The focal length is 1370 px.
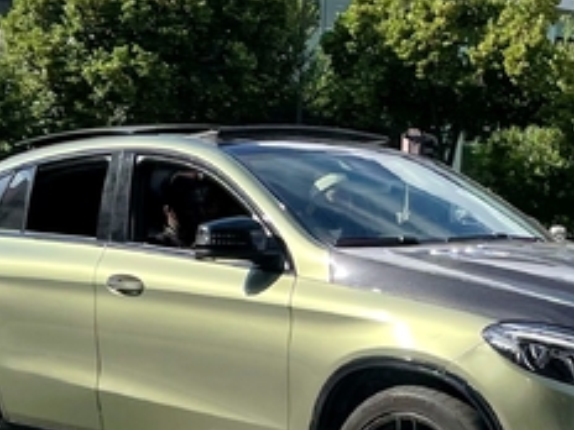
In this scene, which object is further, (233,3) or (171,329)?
(233,3)

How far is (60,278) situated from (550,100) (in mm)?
34999

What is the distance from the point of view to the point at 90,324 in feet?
20.0

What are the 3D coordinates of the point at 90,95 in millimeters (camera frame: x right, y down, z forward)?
(-5595, -3408, 39970)

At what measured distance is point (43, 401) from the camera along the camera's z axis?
248 inches

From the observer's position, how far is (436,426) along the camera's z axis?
4816mm

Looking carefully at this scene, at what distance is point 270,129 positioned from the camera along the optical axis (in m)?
6.47

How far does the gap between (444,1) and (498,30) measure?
6.07ft

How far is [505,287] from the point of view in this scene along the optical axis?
4900 millimetres

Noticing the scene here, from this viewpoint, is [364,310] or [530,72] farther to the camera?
[530,72]

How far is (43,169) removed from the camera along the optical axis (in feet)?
22.3

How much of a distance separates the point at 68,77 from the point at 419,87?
1007 cm

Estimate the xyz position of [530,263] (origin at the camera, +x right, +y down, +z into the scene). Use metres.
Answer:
(0.96, 0.19, 5.33)

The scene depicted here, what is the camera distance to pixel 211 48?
4010 cm

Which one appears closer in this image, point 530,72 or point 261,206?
point 261,206

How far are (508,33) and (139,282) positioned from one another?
34542 millimetres

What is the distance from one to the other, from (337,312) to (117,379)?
125 cm

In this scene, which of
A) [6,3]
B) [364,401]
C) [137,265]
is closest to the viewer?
[364,401]

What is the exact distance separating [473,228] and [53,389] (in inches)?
79.9

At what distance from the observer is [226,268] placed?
5.66 m

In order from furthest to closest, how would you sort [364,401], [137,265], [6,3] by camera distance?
[6,3] > [137,265] > [364,401]

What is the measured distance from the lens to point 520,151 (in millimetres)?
41580

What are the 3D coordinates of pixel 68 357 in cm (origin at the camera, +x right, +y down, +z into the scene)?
(-98, 64, 619)
